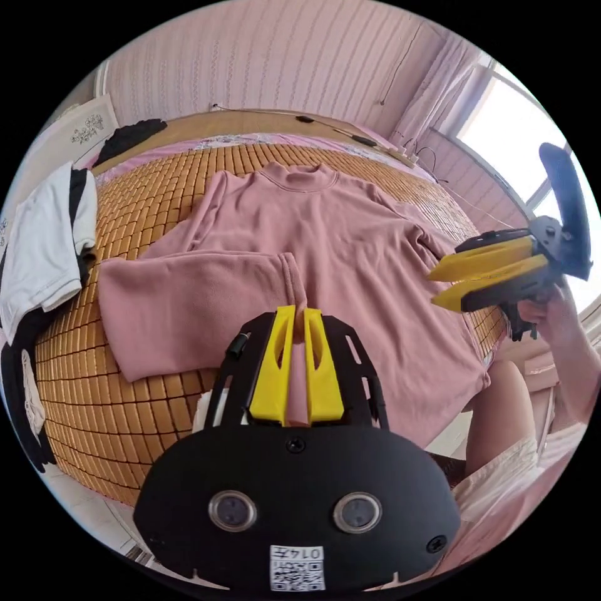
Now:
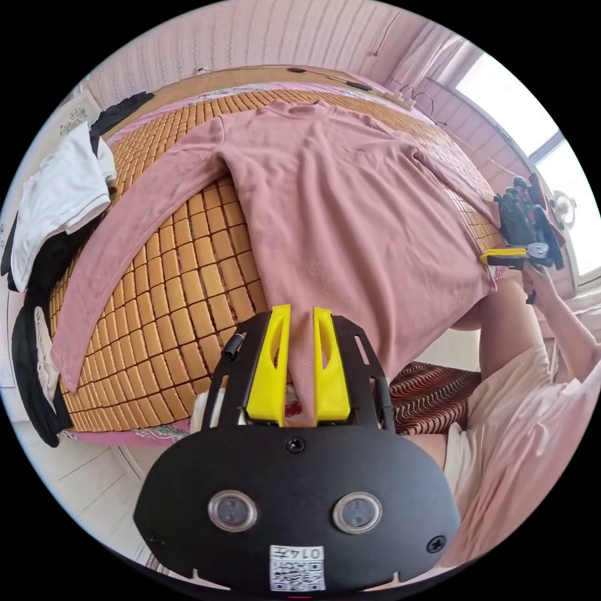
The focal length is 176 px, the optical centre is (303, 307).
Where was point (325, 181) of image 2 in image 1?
[312, 294]
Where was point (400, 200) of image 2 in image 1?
[398, 309]
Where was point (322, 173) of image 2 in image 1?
[311, 280]
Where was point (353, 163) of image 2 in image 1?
[349, 260]
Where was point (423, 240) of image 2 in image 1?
[417, 360]
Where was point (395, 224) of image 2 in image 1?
[388, 346]
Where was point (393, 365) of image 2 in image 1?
hidden
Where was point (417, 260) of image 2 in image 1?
[405, 388]
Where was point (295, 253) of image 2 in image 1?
hidden
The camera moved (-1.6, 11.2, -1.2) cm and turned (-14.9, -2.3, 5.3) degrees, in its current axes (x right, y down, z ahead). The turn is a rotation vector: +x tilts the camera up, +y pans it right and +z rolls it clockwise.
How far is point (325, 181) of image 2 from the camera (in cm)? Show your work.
Same point in image 1: (312, 294)
Lens distortion: too large to triangulate
Depth: about 22.5 cm
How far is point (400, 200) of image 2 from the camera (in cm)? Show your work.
Same point in image 1: (398, 309)
Lens distortion: too large to triangulate
Depth: about 24.7 cm
